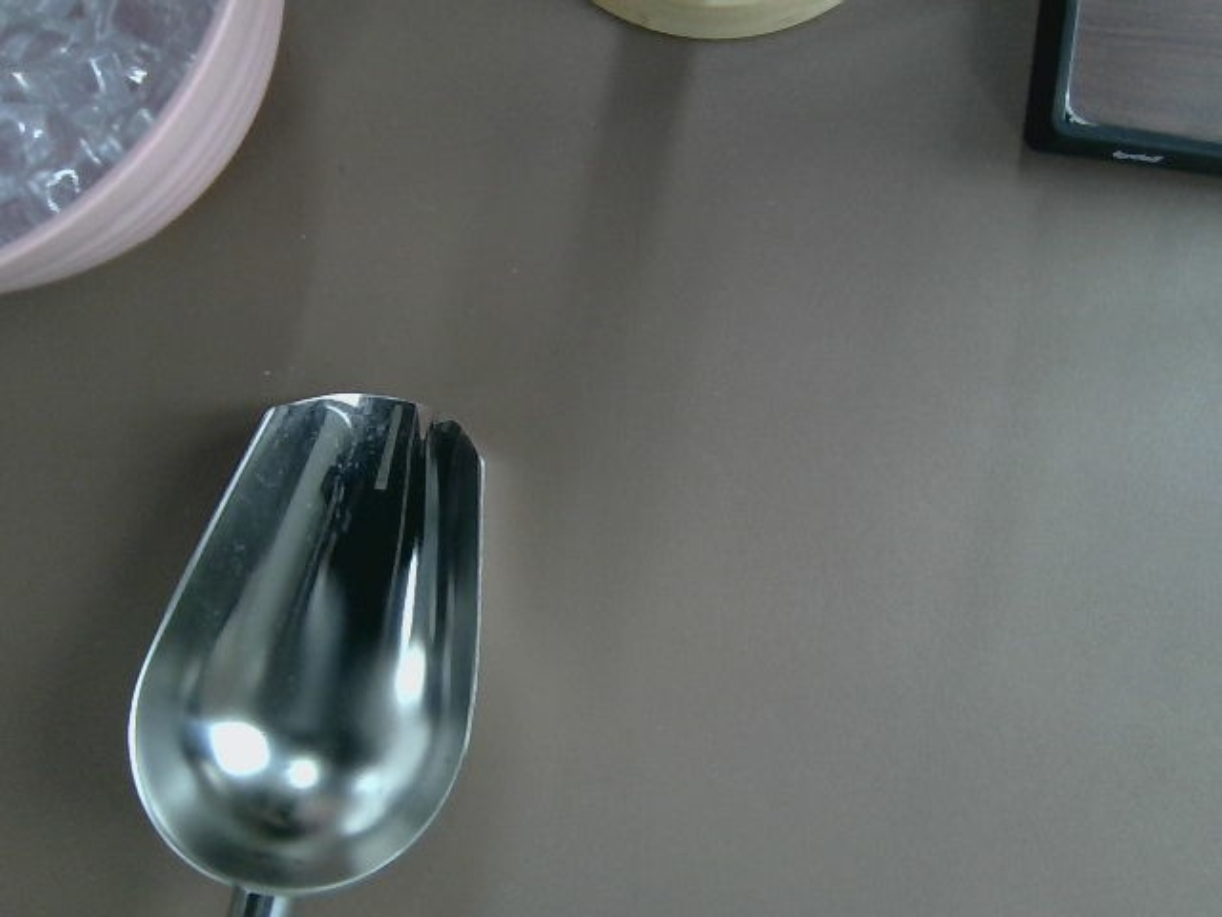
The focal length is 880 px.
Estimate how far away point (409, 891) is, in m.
0.297
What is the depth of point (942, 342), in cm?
29.8
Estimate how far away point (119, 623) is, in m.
0.295
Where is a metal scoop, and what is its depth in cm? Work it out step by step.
Pixel: (316, 648)
Opposite edges: (175, 594), (470, 724)
Size in pixels = √((470 − 175)² + (724 − 594)²) = 322 px
Physical size ≈ 9.5 cm
Depth = focal length × physical size ÷ size in pixels = 880 × 9.5 ÷ 322 = 26.0 cm
